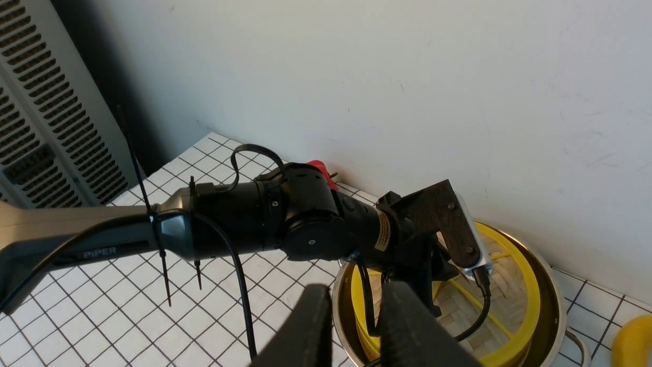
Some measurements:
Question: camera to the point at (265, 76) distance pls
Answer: 83.4 cm

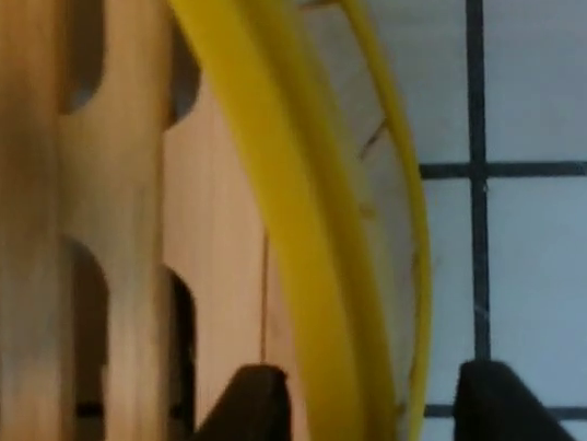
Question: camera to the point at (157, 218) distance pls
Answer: 13.0 cm

